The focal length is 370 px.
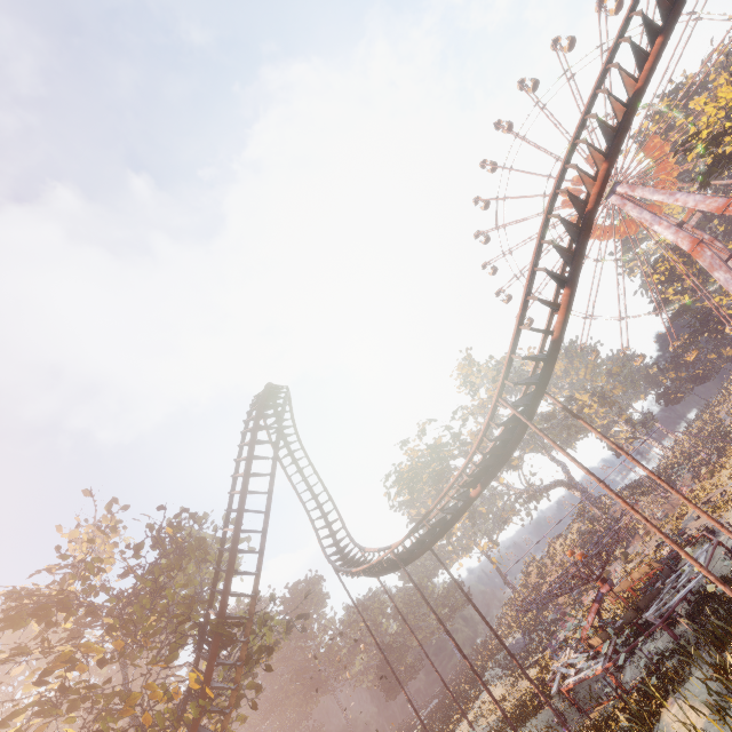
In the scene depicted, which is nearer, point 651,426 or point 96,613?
point 96,613

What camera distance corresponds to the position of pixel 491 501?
76.2 meters

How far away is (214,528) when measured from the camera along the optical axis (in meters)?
21.7

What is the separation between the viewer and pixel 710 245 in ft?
132

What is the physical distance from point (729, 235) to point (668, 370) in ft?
78.4

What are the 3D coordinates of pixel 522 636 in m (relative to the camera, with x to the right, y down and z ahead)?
(17.49, 30.30, 41.00)

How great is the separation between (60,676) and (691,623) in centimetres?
2390

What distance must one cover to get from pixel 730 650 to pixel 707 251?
42.8m

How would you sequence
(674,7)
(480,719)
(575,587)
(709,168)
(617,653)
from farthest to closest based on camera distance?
(709,168) → (480,719) → (575,587) → (617,653) → (674,7)

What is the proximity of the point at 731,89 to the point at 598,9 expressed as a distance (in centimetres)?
2860

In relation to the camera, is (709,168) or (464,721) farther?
(709,168)

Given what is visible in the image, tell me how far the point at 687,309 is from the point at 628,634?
54.4 meters

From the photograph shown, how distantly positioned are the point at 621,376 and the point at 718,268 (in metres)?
41.2

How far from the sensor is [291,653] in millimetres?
64625

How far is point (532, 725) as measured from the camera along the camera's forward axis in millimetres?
18172

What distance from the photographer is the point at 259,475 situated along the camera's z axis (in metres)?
19.0

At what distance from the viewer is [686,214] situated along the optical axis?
4062 centimetres

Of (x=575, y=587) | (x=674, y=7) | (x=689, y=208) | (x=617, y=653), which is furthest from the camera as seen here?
(x=689, y=208)

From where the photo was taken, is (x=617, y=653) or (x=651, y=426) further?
(x=651, y=426)

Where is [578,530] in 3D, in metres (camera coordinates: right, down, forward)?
(26.23, 20.29, 45.25)

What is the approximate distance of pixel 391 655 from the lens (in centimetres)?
5184

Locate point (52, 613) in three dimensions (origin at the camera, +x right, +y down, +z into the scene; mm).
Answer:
(-14543, 11470, 16953)

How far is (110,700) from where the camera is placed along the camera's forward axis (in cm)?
1574
